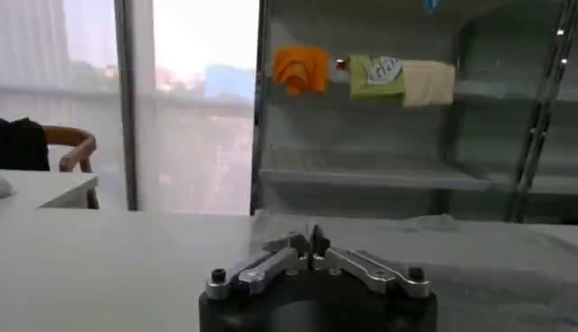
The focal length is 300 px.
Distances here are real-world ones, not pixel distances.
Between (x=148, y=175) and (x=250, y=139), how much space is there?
61.3cm

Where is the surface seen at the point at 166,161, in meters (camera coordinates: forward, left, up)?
(1.650, 0.685, 0.043)

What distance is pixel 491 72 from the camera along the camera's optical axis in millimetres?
1201

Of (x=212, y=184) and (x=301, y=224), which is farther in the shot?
(x=212, y=184)

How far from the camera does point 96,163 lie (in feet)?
5.396

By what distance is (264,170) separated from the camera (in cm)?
105.6

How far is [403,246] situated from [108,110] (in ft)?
5.439

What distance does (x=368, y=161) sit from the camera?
4.346ft

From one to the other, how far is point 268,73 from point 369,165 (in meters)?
0.557

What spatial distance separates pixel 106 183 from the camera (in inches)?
65.74

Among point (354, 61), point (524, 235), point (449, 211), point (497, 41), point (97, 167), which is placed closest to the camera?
point (524, 235)

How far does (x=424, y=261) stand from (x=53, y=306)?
0.447 meters

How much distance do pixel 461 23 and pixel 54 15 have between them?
6.431 ft

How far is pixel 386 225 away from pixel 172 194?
1.436 m

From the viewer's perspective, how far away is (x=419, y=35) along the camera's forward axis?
54.77 inches

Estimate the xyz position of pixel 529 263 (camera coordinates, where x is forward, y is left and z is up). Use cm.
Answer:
(44.2, -35.9, -14.1)

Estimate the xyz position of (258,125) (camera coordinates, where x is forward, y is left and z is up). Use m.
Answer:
(0.923, 0.097, 0.136)

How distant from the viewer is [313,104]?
4.591 ft

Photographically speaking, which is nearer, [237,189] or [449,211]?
[449,211]

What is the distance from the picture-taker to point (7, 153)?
1297mm

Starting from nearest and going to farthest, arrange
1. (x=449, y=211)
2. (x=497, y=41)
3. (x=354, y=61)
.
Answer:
1. (x=354, y=61)
2. (x=497, y=41)
3. (x=449, y=211)

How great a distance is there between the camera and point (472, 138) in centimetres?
129.6

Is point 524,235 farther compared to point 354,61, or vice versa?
point 354,61
